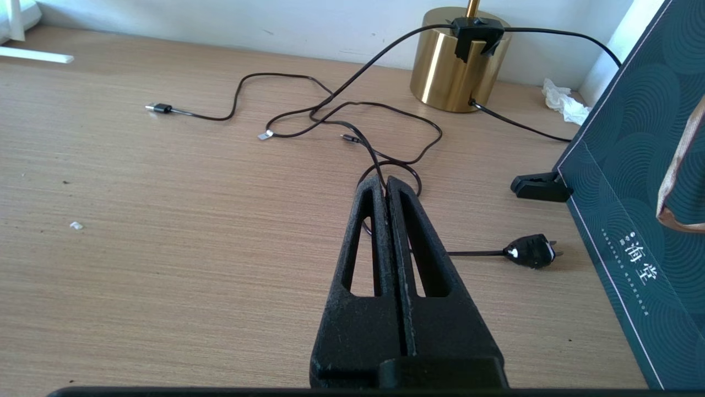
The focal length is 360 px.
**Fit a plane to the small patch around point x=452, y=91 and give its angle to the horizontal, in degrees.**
90°

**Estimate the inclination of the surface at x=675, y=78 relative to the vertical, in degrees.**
3°

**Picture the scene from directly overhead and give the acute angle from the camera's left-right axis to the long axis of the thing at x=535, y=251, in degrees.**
9°

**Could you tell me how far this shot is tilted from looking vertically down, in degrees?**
43°

